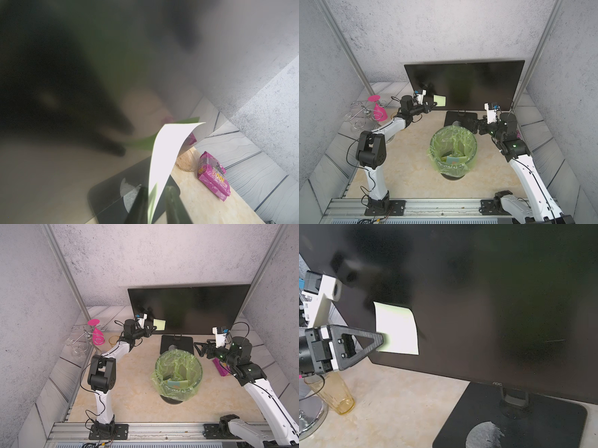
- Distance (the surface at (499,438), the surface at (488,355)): 8 in
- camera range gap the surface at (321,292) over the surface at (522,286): 4 in
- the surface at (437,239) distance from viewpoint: 10 in
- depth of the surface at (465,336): 12 in
